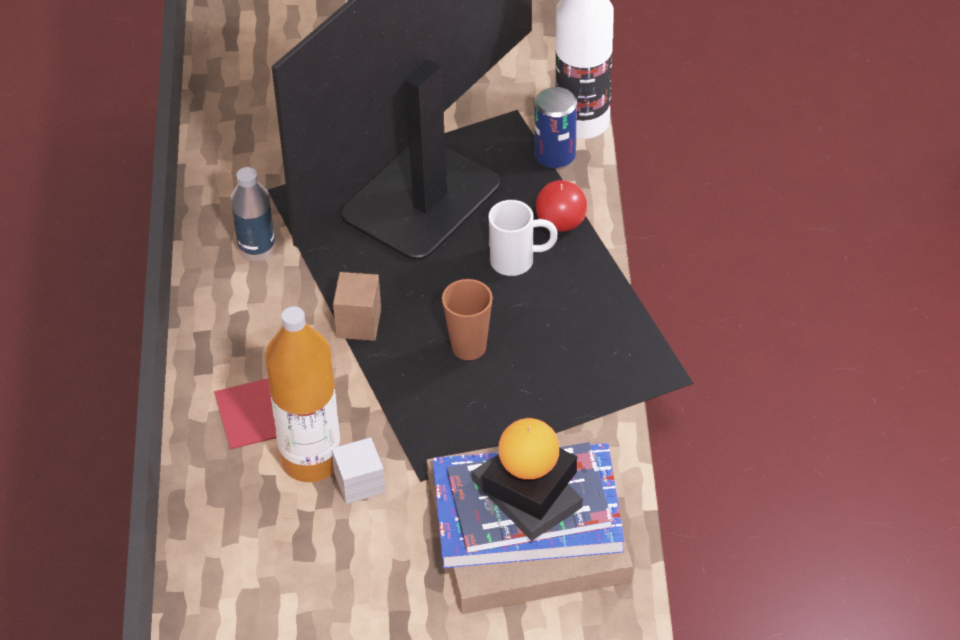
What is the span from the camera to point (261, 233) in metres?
3.46

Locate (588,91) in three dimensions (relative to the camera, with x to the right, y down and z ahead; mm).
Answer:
(170, -358, 3578)

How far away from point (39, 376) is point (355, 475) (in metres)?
1.17

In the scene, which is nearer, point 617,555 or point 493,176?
point 617,555

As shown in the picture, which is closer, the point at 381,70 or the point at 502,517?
the point at 502,517

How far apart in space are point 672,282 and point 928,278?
1.563 ft

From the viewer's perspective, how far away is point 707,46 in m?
4.67

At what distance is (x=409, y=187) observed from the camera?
3577mm

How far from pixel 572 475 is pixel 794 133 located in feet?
5.30

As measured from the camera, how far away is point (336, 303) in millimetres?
3333

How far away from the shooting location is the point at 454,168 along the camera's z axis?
3.60 m

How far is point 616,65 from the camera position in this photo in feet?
15.23

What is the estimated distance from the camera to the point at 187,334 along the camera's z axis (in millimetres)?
3405

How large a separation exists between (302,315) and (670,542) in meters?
1.10

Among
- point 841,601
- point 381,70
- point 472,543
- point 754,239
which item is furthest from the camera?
point 754,239

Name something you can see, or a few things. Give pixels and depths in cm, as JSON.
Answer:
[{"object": "cup", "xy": [467, 317], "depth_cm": 327.0}, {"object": "tile", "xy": [247, 413], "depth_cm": 330.0}]

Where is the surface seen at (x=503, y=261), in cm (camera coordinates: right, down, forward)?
(3.5, -8.8, 344.5)

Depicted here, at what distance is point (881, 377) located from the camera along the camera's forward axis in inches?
161.42
